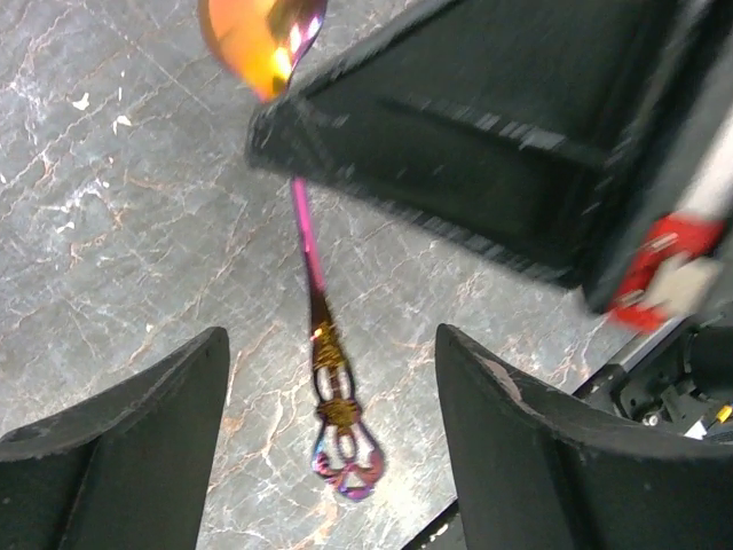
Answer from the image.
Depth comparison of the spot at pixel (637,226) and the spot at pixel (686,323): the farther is the spot at pixel (686,323).
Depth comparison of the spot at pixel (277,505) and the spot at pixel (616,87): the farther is the spot at pixel (277,505).
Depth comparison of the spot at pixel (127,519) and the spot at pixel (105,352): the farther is the spot at pixel (105,352).
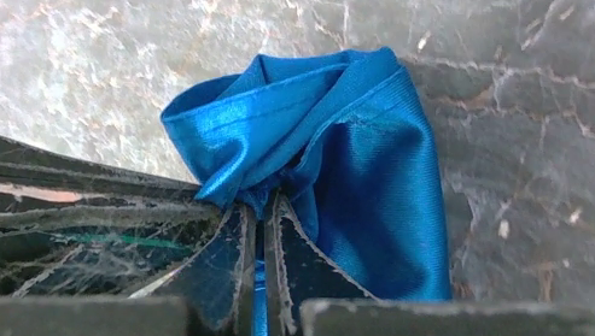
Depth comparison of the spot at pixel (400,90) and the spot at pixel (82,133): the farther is the spot at pixel (82,133).
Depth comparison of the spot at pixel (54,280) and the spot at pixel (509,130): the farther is the spot at pixel (509,130).
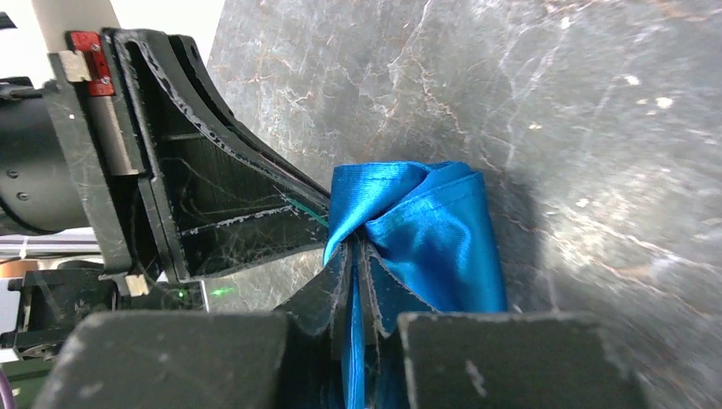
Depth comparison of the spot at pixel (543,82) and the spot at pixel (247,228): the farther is the spot at pixel (247,228).
